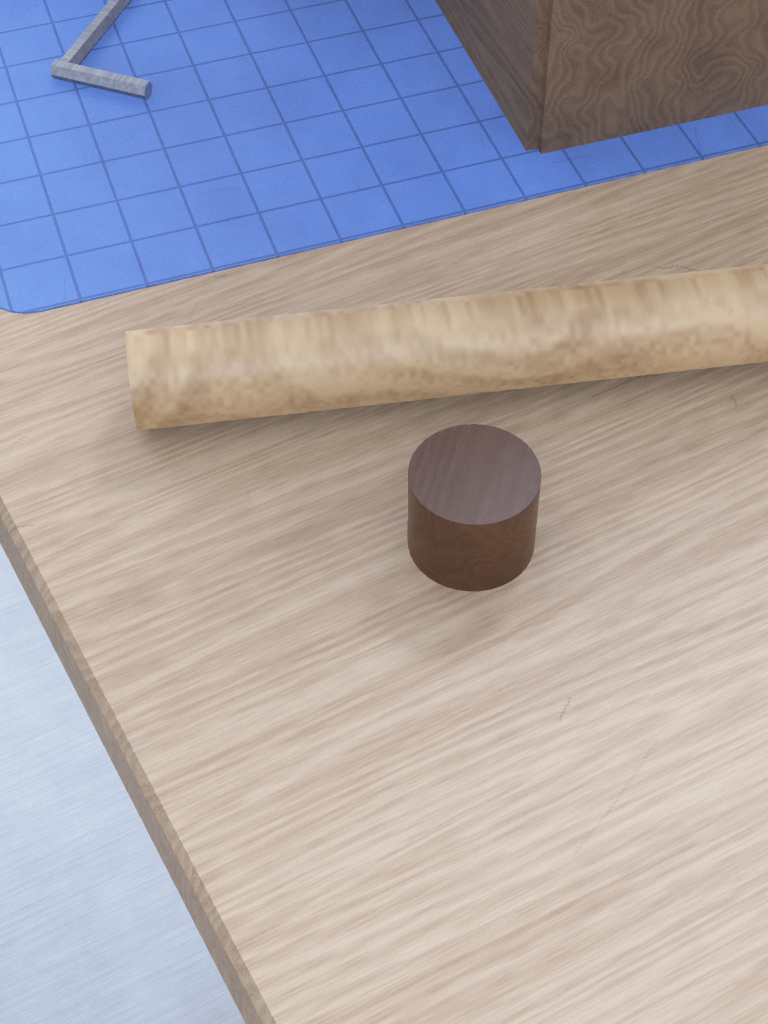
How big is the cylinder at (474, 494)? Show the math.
Actual size ≈ 3.8 cm
Endpoints: (474, 424), (474, 590)
Size in the image = 590 - 424 = 166 px
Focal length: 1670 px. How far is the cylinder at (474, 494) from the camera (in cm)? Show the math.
Depth = focal length * actual size / size in the image = 1670 * 3.8 / 166 = 38.2 cm
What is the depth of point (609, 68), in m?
0.474
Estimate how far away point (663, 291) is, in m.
0.416
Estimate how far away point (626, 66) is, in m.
0.475
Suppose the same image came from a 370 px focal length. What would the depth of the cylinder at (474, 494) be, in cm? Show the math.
Depth = focal length * actual size / size in the image = 370 * 3.8 / 166 = 8.5 cm
